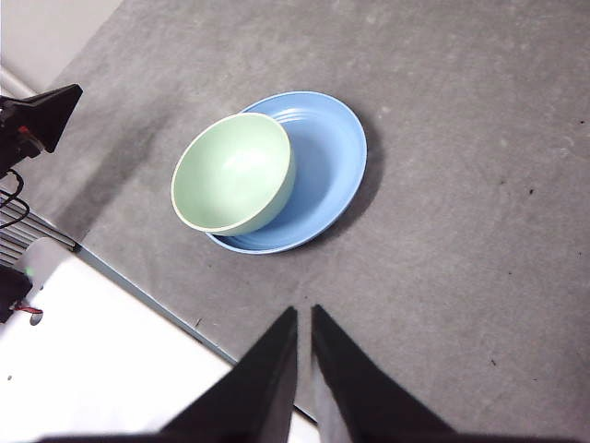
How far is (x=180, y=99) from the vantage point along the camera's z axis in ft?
1.91

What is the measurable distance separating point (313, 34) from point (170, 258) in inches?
13.24

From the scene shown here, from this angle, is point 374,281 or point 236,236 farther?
point 236,236

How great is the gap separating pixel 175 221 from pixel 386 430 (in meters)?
0.45

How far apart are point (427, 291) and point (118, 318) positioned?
0.32 m

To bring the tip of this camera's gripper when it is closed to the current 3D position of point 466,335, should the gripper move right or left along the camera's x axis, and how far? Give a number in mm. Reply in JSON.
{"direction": "right", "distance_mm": 127}

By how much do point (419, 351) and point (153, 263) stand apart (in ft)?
0.98

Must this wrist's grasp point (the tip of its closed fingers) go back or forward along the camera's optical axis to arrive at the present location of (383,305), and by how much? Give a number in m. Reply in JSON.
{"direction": "forward", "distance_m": 0.232}

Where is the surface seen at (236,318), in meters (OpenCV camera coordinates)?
(-0.063, 0.095, 0.401)

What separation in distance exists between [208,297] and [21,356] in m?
0.24

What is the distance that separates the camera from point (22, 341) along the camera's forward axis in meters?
0.48

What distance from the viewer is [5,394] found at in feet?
1.50

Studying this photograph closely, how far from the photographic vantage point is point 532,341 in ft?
1.01

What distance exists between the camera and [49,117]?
46.0 cm

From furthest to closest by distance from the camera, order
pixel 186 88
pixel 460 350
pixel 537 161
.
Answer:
pixel 186 88, pixel 537 161, pixel 460 350

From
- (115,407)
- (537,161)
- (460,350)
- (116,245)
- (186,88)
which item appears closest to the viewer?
(460,350)

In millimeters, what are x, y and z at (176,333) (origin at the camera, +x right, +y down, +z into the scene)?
(-125, 113, 415)

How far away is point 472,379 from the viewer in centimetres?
31.0

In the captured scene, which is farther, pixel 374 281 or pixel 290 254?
pixel 290 254

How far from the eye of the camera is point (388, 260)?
371 millimetres

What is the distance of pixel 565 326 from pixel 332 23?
43.4 cm

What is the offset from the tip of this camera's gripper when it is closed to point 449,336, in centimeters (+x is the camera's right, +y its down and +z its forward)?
(11.4, 6.2, 20.5)

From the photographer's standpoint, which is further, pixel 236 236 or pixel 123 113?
pixel 123 113

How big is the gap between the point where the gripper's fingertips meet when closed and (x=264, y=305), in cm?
28.1

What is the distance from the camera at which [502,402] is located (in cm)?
29.7

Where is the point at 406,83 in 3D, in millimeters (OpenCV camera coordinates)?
(112, -148, 451)

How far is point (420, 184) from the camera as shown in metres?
0.39
